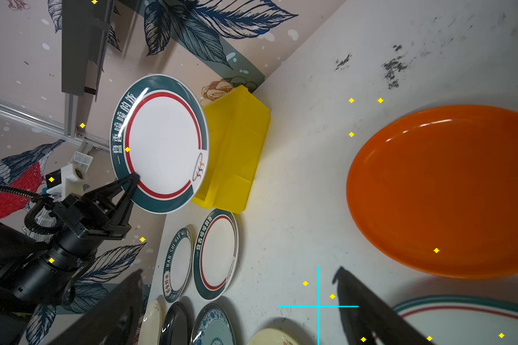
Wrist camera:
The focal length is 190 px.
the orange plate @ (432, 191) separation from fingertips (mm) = 218
